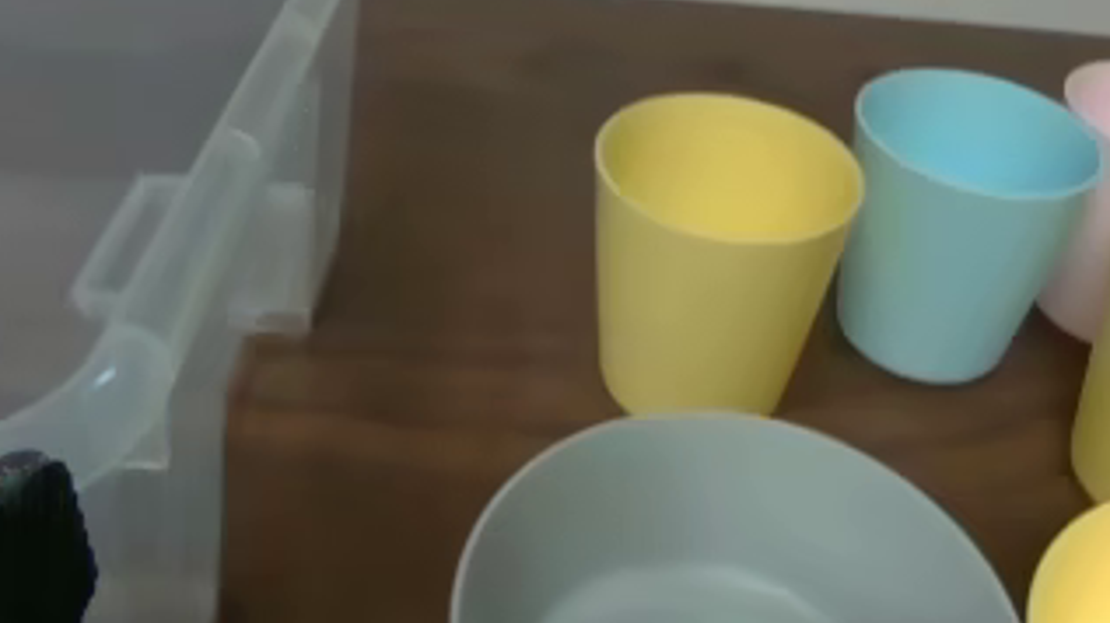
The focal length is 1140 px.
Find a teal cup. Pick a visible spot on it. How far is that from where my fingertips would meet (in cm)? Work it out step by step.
Where the fingertips would meet: at (607, 566), depth ≈ 9.5 cm
Teal cup: at (989, 246), depth ≈ 32.8 cm
Ahead = object depth − fingertip depth = 32.8 − 9.5 = 23.3 cm
Right of the fingertips ≈ 11.0 cm
Down from the fingertips ≈ -0.7 cm
Straight-line distance = √(ahead² + right² + down²) = √(23.3² + 11.0² + (-0.7)²) = 25.8 cm
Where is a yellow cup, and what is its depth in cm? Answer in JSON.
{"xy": [726, 173], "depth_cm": 35.0}
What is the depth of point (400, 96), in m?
0.497
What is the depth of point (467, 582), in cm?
23.8
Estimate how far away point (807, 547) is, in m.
0.285
